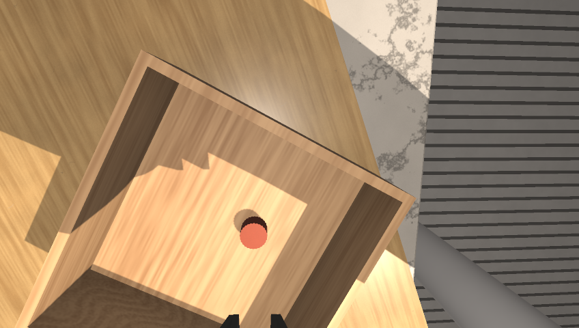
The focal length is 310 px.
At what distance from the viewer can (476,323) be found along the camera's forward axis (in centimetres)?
40.0

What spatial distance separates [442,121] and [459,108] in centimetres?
6.4

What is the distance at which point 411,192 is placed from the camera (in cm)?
26.0

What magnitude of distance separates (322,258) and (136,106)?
17.9 cm

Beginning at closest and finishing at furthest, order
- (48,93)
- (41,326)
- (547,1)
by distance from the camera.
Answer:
(41,326)
(48,93)
(547,1)

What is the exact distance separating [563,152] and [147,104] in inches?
51.04

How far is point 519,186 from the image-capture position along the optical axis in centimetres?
102.8

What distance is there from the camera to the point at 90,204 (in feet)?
0.592

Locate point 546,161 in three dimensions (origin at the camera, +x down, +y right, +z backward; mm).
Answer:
(-8, 853, -1019)

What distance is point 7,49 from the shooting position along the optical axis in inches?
8.54

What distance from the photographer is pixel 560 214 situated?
41.67 inches

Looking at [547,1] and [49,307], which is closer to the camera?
[49,307]

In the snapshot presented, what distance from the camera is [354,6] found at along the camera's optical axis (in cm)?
23.0

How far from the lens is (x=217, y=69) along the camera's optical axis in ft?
0.755

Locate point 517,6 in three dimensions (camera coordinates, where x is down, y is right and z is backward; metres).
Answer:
(-0.473, 0.684, -0.923)

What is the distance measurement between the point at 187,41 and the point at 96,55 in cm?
6.6

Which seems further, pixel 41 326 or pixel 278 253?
pixel 278 253
